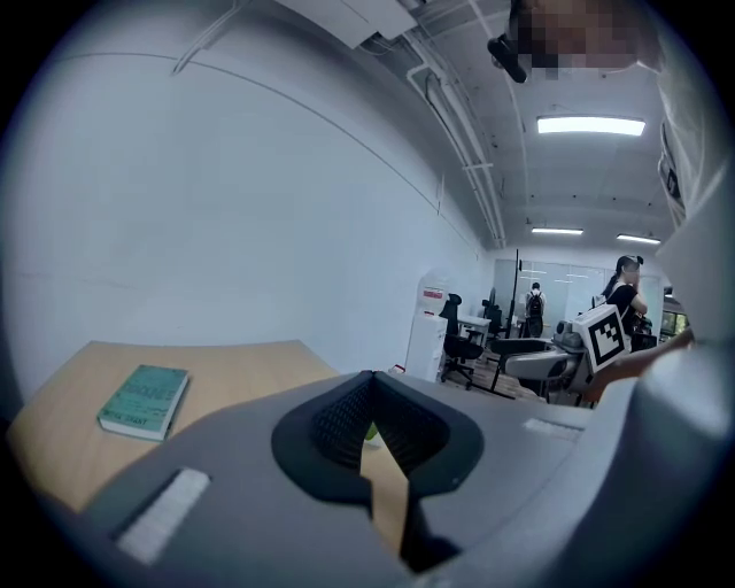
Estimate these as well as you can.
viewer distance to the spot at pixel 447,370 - 7 ft
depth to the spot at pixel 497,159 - 7 ft
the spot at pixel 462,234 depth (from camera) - 9 ft
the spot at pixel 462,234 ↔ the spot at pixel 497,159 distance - 5 ft
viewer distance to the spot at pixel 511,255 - 12 ft
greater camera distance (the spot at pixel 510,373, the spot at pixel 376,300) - The spot at pixel 376,300
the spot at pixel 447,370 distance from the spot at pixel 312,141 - 9 ft
